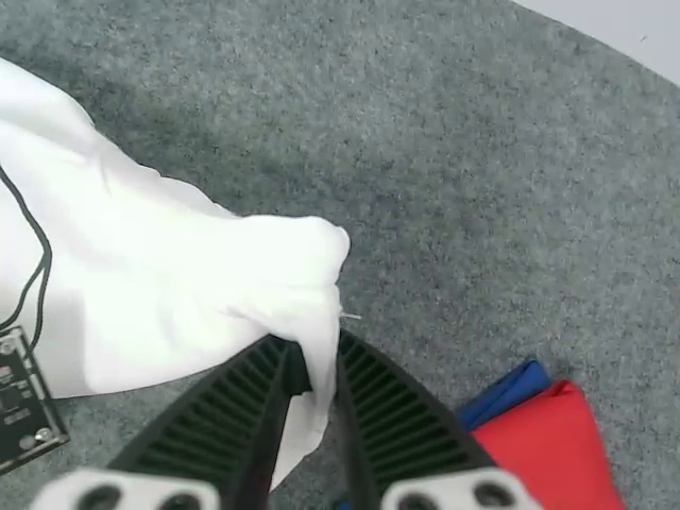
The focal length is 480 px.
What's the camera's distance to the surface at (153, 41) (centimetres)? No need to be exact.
27 centimetres
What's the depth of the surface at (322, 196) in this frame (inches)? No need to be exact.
12 inches
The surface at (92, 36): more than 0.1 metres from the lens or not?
yes
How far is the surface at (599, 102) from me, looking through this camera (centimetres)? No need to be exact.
37 centimetres
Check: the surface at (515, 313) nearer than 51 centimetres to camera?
yes
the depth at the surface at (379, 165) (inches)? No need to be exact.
12 inches
